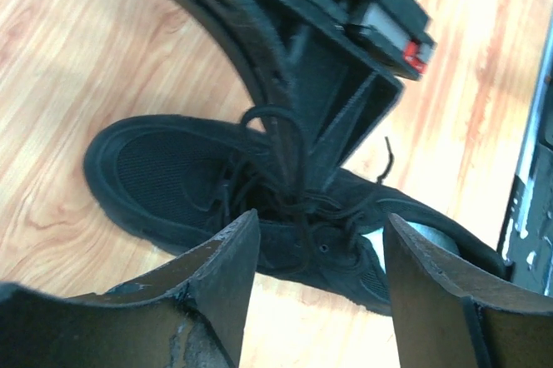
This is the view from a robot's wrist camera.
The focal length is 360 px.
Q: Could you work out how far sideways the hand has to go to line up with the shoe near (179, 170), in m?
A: Left 0.08 metres.
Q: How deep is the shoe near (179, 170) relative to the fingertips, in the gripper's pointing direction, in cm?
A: 6 centimetres.
